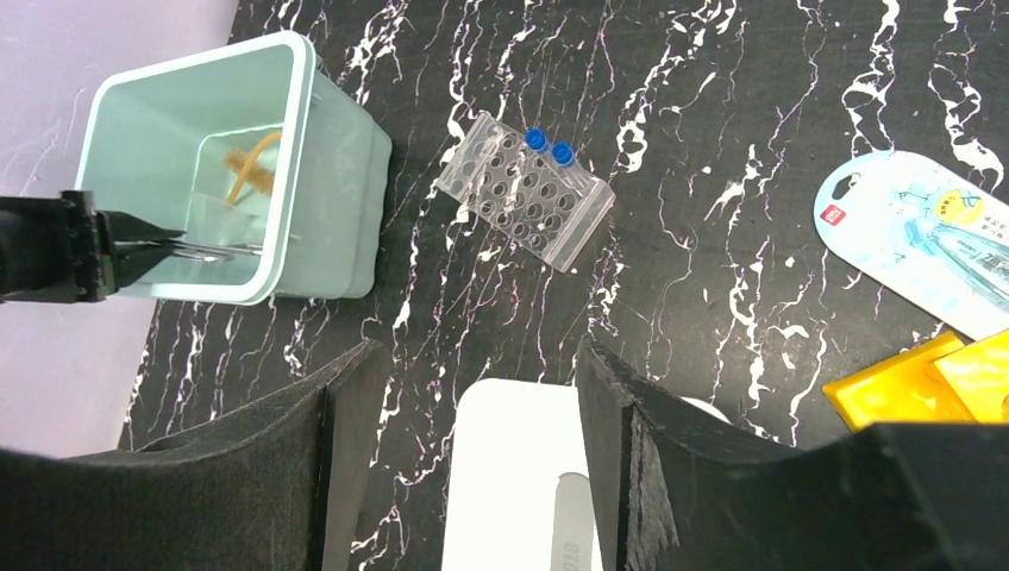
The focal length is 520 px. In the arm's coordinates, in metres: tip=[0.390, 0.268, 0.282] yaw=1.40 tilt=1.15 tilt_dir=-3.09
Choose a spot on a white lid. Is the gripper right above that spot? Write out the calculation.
White lid: pixel (524, 500)
Where the gripper would land: (652, 384)
Error right in the picture ≈ -0.101 m
Error up in the picture ≈ -0.085 m
Picture right, in the arm's axes = (cos(yaw), sin(yaw)) = (cos(1.40), sin(1.40)) = (0.170, 0.985)
Picture up, in the arm's axes = (-sin(yaw), cos(yaw)) = (-0.985, 0.170)
Move = error right × picture right + error up × picture up = -0.101 × (0.170, 0.985) + (-0.085) × (-0.985, 0.170) = (0.067, -0.114) m
Goal = tip + move = (0.390, 0.268) + (0.067, -0.114) = (0.457, 0.154) m
Distance to move = √(0.067² + (-0.114)²) = 0.132 m
Lined up (within 0.02 m)? 0.132 ≥ 0.02, so no
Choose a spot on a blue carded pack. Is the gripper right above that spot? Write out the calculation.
Blue carded pack: pixel (916, 238)
Where the gripper would land: (652, 384)
Error right in the picture ≈ 0.172 m
Error up in the picture ≈ 0.084 m
Picture right, in the arm's axes = (cos(yaw), sin(yaw)) = (cos(1.40), sin(1.40)) = (0.170, 0.985)
Picture up, in the arm's axes = (-sin(yaw), cos(yaw)) = (-0.985, 0.170)
Move = error right × picture right + error up × picture up = 0.172 × (0.170, 0.985) + 0.084 × (-0.985, 0.170) = (-0.054, 0.184) m
Goal = tip + move = (0.390, 0.268) + (-0.054, 0.184) = (0.336, 0.452) m
Distance to move = √((-0.054)² + 0.184²) = 0.192 m
Lined up (within 0.02 m)? 0.192 ≥ 0.02, so no
